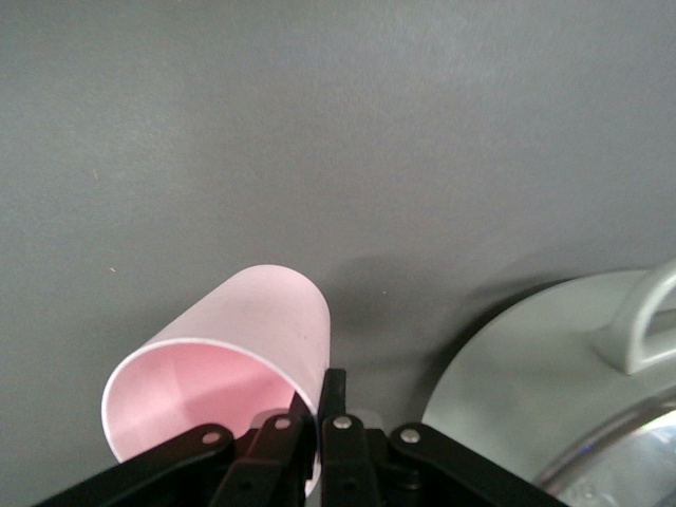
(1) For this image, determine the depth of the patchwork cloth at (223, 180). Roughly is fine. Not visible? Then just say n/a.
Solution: n/a
(2) Given the pink cup at (244, 338) and the spot at pixel (636, 50), return the one farther from the camera. Not visible? Then just say n/a.
Solution: the spot at pixel (636, 50)
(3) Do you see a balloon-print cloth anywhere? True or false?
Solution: false
